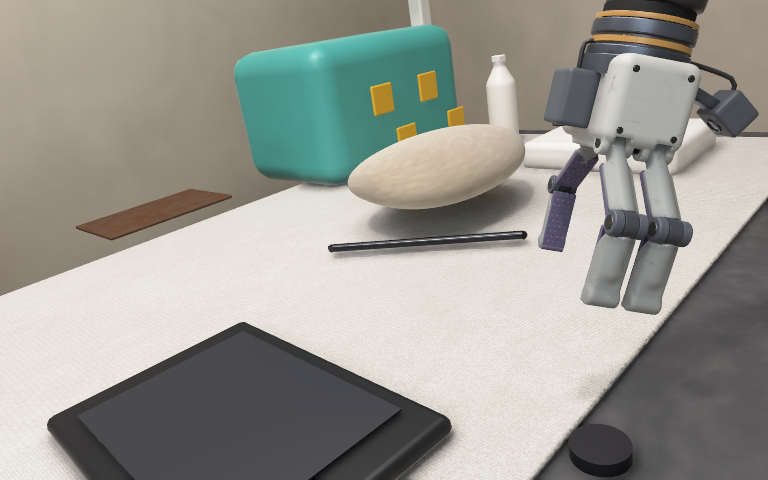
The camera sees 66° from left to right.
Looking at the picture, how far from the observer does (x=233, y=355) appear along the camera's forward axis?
80.9 cm

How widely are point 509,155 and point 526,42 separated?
6.107ft

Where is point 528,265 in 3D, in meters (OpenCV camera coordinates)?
(0.249, 0.044, 1.014)

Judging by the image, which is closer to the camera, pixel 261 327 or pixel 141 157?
pixel 261 327

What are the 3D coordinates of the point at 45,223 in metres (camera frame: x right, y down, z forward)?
(-1.126, -0.055, 1.958)

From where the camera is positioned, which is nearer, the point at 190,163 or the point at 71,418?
the point at 71,418

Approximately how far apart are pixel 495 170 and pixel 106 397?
0.789m

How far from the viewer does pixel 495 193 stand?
1.431 metres

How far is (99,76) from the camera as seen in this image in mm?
2019

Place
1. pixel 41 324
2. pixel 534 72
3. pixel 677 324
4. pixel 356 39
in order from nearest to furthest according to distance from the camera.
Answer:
pixel 677 324 → pixel 41 324 → pixel 356 39 → pixel 534 72

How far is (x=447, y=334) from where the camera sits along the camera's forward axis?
0.837 meters

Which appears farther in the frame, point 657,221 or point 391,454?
point 391,454

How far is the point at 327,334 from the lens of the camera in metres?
0.890

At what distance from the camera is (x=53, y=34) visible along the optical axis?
6.237 feet

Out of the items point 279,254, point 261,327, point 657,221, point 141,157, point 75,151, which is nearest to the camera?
point 657,221

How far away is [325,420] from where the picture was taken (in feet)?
2.108

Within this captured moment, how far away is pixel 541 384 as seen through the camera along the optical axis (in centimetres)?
69.6

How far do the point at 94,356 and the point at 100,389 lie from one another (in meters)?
0.118

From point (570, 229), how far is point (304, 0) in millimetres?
1916

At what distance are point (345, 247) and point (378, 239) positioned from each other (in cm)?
10.0

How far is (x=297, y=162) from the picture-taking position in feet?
5.781

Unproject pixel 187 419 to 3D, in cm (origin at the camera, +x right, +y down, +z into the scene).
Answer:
(-22.8, 20.8, 68.3)

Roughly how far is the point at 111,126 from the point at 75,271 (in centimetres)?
89.4
